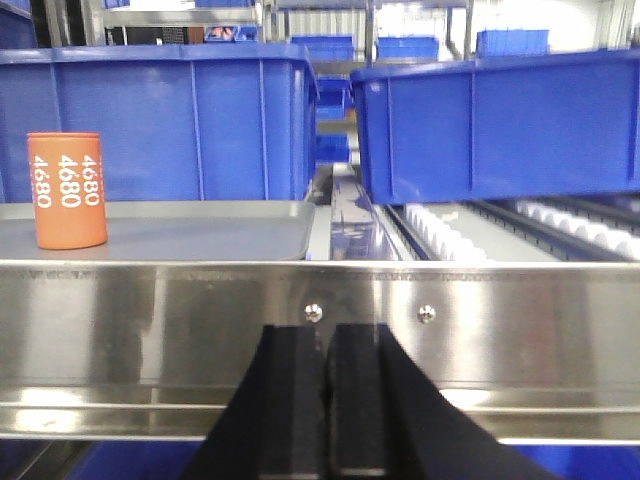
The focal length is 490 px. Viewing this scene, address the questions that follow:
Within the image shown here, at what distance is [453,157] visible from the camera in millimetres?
635

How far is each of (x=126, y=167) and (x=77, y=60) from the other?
0.108 m

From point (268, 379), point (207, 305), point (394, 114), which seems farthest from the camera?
point (394, 114)

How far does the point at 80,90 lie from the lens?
485mm

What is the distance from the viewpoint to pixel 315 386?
0.089 metres

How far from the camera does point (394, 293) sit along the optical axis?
0.250m

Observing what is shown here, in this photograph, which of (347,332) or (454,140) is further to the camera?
(454,140)

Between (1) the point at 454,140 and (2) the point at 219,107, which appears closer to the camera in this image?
(2) the point at 219,107

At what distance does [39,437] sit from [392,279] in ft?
0.658

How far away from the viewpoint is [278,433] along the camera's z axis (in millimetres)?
76

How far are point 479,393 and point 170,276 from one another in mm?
171

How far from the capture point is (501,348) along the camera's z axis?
0.838 feet

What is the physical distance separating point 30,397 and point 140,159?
0.933 feet

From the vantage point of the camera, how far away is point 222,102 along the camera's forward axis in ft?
1.597

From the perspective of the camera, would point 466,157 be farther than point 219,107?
Yes

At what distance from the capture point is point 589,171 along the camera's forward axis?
63.4 cm

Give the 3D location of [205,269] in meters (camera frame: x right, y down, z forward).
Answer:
(-0.057, 0.023, 0.249)

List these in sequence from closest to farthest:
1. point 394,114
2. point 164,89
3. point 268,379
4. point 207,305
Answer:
1. point 268,379
2. point 207,305
3. point 164,89
4. point 394,114

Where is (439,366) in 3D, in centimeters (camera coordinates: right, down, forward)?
(6.2, 7.4, 25.7)

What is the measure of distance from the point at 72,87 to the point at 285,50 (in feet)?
0.693

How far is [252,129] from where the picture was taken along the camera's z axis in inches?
19.40

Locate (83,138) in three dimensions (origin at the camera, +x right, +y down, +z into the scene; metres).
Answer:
(-0.165, -0.059, 0.347)

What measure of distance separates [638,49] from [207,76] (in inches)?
19.22
